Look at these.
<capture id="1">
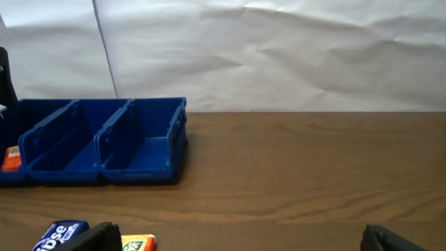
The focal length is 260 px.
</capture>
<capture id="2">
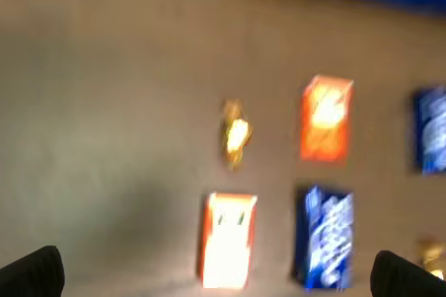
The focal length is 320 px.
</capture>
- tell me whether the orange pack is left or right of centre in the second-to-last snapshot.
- Left
